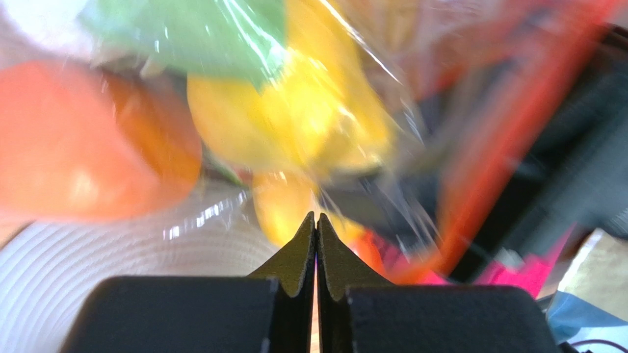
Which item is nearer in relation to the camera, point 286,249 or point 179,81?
point 286,249

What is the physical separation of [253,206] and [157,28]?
0.405ft

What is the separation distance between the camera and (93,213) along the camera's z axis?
0.184 m

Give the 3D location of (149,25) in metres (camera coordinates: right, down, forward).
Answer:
(-0.085, -0.078, 0.159)

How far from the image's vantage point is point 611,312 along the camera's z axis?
0.421 metres

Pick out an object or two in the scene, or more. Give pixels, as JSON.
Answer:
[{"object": "orange-red zip strip", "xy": [509, 139]}]

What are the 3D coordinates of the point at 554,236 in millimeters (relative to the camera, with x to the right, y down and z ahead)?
(98, 24, 131)

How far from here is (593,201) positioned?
0.400 ft

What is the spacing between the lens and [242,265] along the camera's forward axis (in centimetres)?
24.4

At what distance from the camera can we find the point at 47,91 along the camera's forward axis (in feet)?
0.526

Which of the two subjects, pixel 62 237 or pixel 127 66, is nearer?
pixel 127 66

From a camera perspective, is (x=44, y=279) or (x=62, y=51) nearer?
(x=62, y=51)

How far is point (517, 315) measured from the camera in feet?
0.103

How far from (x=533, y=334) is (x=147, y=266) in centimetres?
23.9

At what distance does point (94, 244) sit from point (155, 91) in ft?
0.348

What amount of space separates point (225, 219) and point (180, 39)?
119mm

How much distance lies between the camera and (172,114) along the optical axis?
187 millimetres

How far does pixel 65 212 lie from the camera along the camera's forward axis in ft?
0.592
